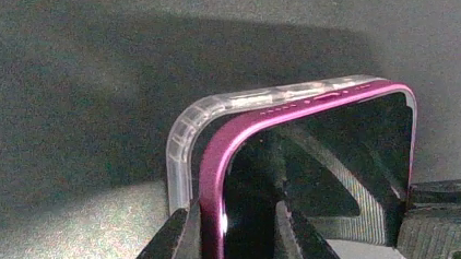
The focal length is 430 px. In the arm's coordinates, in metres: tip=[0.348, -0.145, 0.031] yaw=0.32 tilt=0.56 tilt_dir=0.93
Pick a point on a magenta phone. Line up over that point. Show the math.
Magenta phone: pixel (267, 155)
Where the gripper would land: (238, 231)
Offset right in the picture ≈ 0.008 m
Offset up in the picture ≈ 0.016 m
Picture right, in the arm's axes = (cos(yaw), sin(yaw)) = (cos(0.32), sin(0.32)) = (0.949, 0.315)
Picture up, in the arm's axes = (-sin(yaw), cos(yaw)) = (-0.315, 0.949)
Move = offset right × picture right + offset up × picture up = 0.008 × (0.949, 0.315) + 0.016 × (-0.315, 0.949) = (0.003, 0.018) m
Goal = tip + move = (0.348, -0.145) + (0.003, 0.018) = (0.351, -0.127) m
Distance to move = √(0.003² + 0.018²) = 0.018 m
Lined up to begin with (within 0.02 m)? 0.018 < 0.02, so yes
